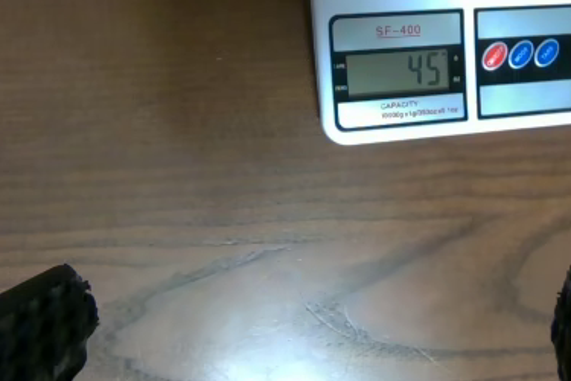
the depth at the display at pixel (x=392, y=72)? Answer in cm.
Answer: Its depth is about 24.1 centimetres.
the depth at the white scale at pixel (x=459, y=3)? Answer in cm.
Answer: Its depth is about 24.3 centimetres.
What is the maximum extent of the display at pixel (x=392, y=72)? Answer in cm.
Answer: 5.1 centimetres, roughly.
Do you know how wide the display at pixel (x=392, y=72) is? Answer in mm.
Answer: 20 millimetres wide.
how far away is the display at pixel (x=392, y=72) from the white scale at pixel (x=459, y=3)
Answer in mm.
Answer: It comes to 48 millimetres.
